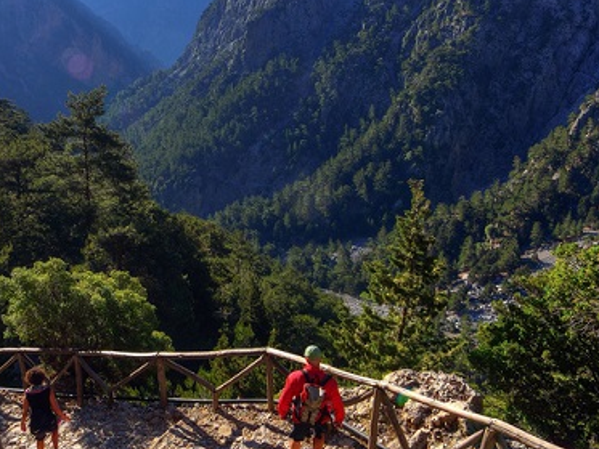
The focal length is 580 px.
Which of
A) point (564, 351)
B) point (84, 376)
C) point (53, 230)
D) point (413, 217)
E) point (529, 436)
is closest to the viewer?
point (529, 436)

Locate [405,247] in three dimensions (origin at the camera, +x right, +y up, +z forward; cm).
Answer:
(463, -98, 2774)

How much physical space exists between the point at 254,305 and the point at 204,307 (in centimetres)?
363

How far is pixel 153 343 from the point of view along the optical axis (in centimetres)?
1980

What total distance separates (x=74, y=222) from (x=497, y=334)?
25.3m

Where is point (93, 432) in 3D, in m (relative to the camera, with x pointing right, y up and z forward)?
(-4.38, -4.36, 12.11)

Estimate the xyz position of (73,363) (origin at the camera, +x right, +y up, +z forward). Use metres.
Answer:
(-5.30, -3.21, 13.18)

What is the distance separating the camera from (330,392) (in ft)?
30.6

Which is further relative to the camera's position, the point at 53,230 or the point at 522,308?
the point at 53,230

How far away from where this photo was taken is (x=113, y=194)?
106 feet

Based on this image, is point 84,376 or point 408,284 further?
point 408,284

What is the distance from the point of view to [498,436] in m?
8.25

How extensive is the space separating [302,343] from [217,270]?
29.4ft

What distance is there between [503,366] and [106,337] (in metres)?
11.2

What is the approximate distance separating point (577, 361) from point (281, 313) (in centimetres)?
3032

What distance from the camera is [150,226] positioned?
111ft

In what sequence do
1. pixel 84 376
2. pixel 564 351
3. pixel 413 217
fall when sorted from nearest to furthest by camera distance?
pixel 84 376
pixel 564 351
pixel 413 217

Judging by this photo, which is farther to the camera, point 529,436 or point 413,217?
point 413,217

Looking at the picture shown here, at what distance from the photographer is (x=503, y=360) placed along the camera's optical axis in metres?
17.1

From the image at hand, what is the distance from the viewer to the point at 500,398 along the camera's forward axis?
18763mm

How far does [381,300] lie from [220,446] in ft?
65.4

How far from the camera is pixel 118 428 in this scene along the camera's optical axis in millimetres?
12151

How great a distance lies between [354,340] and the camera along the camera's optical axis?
106 ft
